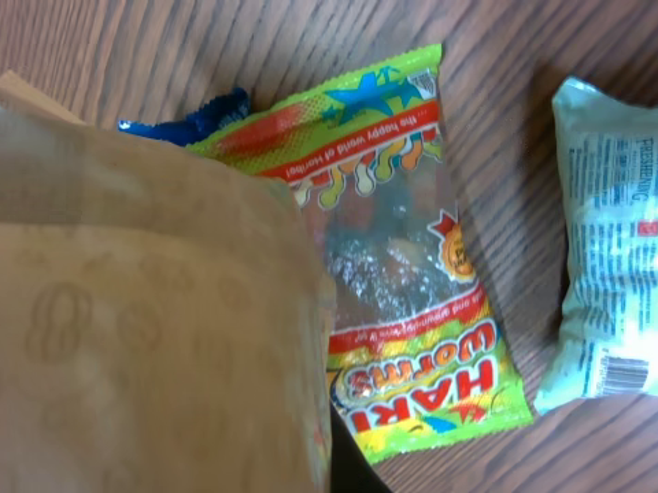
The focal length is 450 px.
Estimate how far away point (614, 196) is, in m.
0.148
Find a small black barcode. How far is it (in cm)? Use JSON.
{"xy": [621, 370], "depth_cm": 15.9}
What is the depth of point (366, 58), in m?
0.181
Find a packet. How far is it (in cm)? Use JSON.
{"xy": [424, 378], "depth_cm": 18.5}
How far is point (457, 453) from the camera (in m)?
0.241
